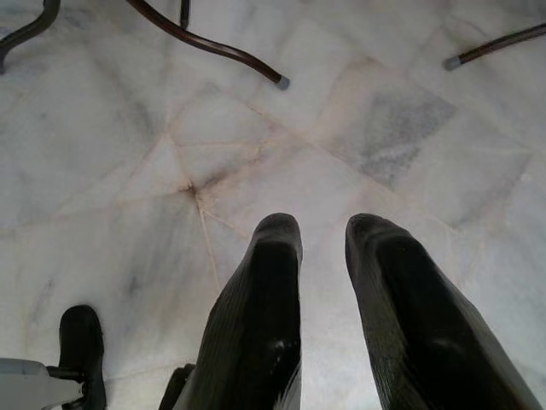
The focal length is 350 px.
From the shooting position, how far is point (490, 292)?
66.9cm

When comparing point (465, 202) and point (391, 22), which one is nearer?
point (465, 202)

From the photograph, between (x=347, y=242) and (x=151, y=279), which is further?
(x=151, y=279)

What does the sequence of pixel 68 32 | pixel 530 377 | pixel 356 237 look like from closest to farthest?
pixel 356 237, pixel 530 377, pixel 68 32

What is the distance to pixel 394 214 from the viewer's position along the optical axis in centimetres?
70.0

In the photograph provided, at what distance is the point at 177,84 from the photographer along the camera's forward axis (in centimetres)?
75.8

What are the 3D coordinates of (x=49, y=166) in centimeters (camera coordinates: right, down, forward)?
(-46.8, -7.5, 71.0)

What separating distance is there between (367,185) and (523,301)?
37.2cm

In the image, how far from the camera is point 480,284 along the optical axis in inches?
26.46

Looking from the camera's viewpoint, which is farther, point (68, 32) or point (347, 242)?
point (68, 32)

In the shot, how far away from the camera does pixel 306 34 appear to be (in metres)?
0.81

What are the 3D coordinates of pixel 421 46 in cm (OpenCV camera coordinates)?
(35.3, -37.4, 82.4)

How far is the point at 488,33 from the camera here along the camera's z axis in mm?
851

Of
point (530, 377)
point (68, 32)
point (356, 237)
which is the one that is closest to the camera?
point (356, 237)

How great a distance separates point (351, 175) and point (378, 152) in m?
0.08

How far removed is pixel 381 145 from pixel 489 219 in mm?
264

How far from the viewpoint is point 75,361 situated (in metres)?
0.57

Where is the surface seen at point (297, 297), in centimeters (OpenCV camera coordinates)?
(0.4, 1.8, 6.5)

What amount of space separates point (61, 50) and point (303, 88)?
0.58m

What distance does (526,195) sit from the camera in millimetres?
716

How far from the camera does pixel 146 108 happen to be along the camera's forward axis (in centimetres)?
74.4

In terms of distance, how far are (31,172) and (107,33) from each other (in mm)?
375

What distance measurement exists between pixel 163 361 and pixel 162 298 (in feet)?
0.37
